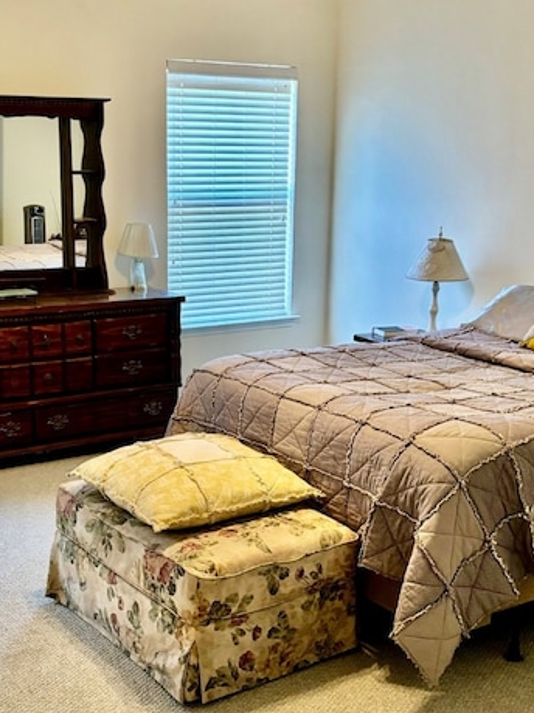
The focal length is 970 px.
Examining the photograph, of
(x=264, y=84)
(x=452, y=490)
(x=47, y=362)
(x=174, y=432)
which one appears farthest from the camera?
(x=264, y=84)

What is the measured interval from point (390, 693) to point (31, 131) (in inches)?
137

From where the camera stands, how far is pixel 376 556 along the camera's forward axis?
2.94m

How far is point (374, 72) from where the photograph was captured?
5.93 metres

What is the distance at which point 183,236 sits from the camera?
19.1 feet

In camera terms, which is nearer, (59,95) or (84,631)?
(84,631)

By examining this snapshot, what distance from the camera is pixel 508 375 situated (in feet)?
12.8

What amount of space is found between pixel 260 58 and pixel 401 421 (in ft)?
11.3

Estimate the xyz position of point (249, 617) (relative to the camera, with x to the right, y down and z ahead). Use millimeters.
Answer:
(-52, 760, 2804)

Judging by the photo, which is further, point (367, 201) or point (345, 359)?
point (367, 201)

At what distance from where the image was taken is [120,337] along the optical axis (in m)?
5.06

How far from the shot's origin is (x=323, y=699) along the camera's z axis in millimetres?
2826

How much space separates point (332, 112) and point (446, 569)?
4.12 m

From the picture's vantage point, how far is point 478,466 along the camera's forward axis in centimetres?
284

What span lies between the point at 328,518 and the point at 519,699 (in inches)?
30.8

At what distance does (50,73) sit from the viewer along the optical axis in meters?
5.15

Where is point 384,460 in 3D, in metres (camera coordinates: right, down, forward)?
(0.36, 0.32, 2.99)

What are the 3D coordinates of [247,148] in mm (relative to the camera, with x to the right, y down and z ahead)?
(-120, -1264, 5983)

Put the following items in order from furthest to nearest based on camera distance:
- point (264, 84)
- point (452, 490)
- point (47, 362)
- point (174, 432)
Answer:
point (264, 84) → point (47, 362) → point (174, 432) → point (452, 490)

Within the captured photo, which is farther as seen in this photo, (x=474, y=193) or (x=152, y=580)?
(x=474, y=193)

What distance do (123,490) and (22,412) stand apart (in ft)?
6.30

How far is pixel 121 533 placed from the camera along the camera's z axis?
3.00 m

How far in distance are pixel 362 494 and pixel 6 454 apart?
92.9 inches
